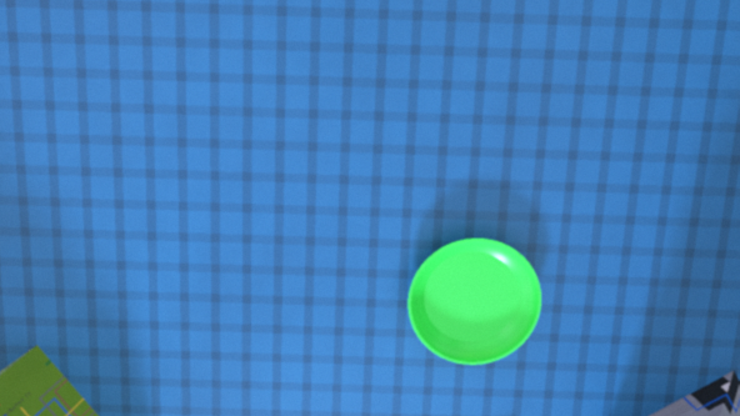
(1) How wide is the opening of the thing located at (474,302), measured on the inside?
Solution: around 6.0 cm
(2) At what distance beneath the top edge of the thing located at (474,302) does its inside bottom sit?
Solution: around 0.8 cm
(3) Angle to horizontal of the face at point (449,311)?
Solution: around 0 deg
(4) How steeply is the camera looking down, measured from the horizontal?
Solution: around 77 deg
